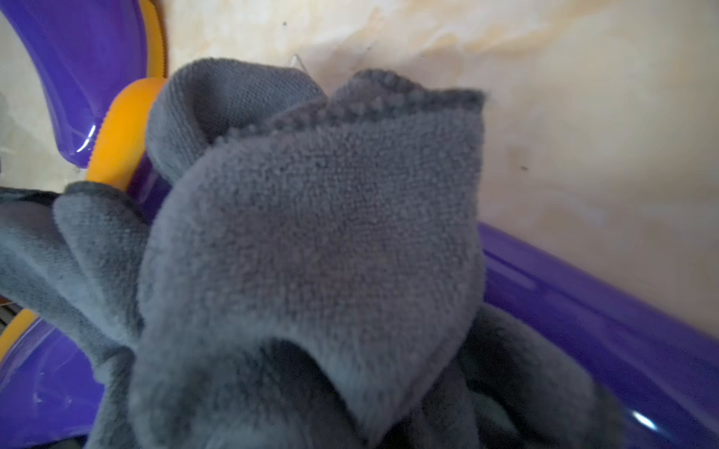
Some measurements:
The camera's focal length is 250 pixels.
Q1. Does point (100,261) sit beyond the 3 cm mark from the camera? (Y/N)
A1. Y.

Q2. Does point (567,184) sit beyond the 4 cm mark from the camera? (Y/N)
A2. Y.

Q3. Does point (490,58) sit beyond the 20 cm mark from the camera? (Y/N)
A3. N.

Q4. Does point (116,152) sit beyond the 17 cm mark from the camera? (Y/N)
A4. N.

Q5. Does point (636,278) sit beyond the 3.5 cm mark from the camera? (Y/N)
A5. Y.

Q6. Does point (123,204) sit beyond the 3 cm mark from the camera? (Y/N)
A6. Y.

